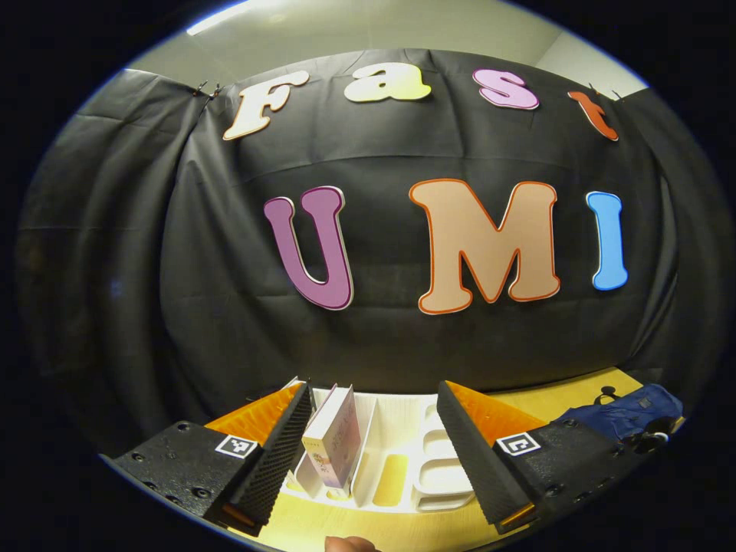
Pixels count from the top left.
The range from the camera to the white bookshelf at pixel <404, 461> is 35 cm.
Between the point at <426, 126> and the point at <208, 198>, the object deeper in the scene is the point at <208, 198>.
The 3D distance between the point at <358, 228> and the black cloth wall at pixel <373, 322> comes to 25 cm.
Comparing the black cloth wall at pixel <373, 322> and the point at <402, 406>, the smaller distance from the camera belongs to the point at <402, 406>.
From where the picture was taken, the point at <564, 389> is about 47 cm away.
